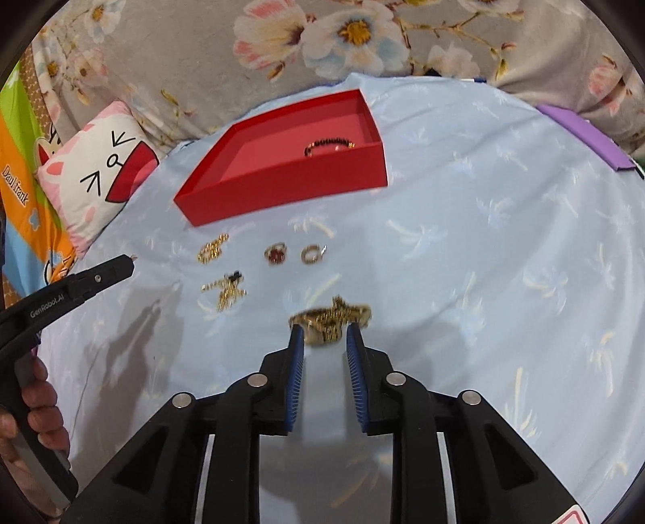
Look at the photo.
Query: Of pixel [309, 126] and pixel [216, 323], which one is farther from the camera? Answer in a sentence.
Result: Pixel [309, 126], it's more distant.
Query: Which of the two, the gold watch located at [328, 317] or pixel [271, 68], is further from the camera? Answer in a sentence.
Result: It would be pixel [271, 68].
Query: From the camera's viewpoint, is pixel [437, 88] closer in than pixel [340, 358]? Write 1 for yes and 0 for no.
Result: 0
Query: How far is pixel [340, 358] from the gold watch located at [328, 317]? Tell me briefly.
Result: 0.030 meters
Query: Checking: how far is pixel [408, 131] from my camera right now? Tell me briefly.
Result: About 0.295 meters.
